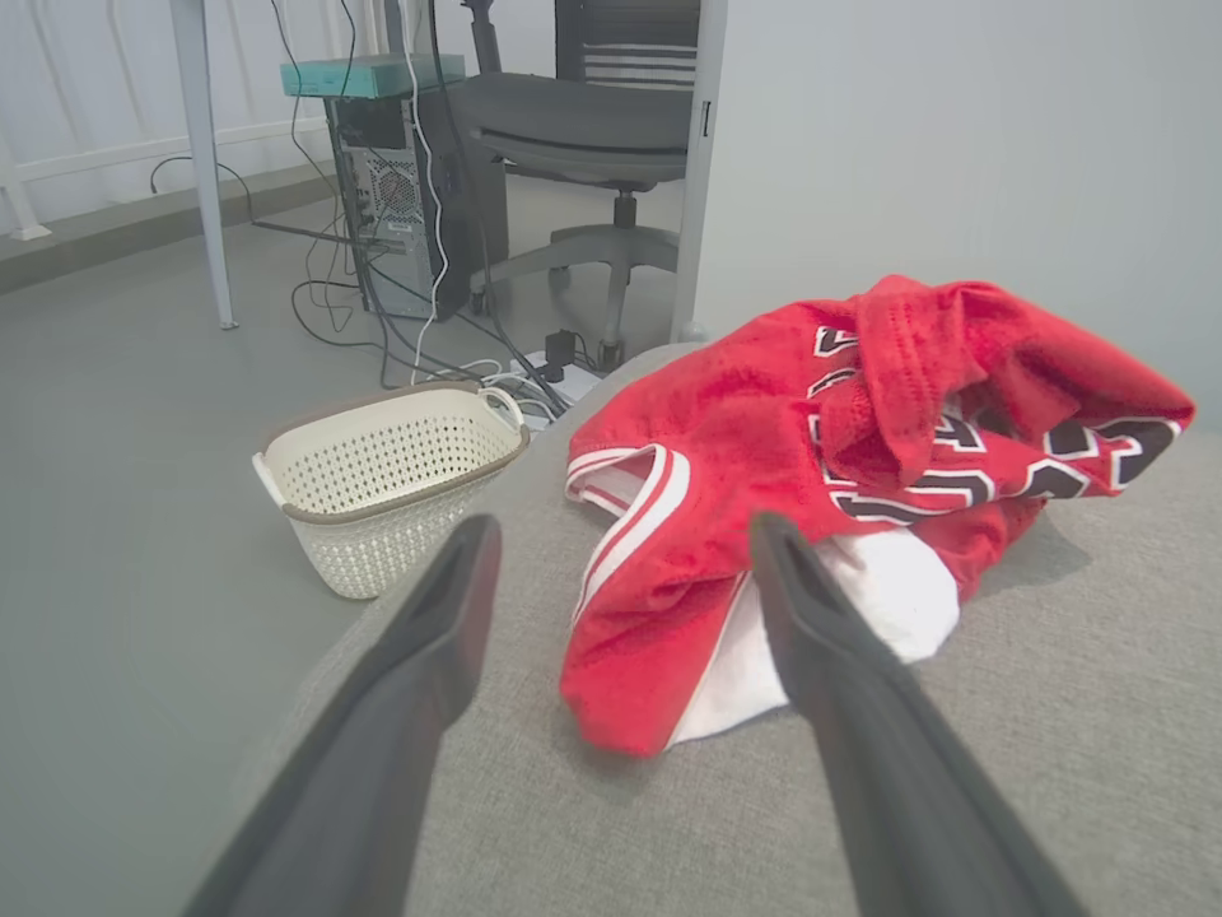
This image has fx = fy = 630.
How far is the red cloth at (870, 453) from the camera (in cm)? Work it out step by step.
Physical span ≈ 20.6 cm
Endpoints: (581, 597), (1099, 340)
Span in pixels = √((1099 - 581)² + (597 - 340)²) = 578 px
Distance = focal length × physical span / span in pixels = 630 × 20.6 / 578 = 22.5 cm
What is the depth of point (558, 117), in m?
0.977
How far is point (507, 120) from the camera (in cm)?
101.9
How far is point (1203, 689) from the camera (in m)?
0.231
